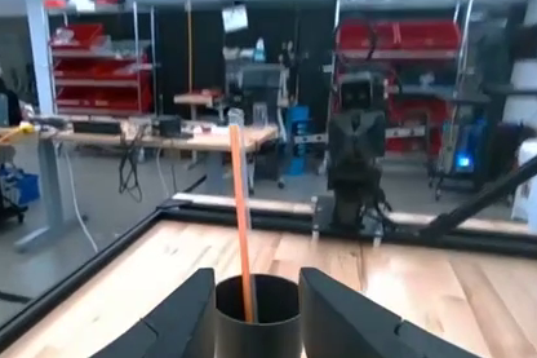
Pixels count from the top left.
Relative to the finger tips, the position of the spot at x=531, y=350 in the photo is lower.
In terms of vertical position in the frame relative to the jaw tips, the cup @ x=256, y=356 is further down.
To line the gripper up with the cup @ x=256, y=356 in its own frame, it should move 1.4 centimeters to the right and 13.9 centimeters down.
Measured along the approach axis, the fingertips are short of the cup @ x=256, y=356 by 15.0 centimeters.
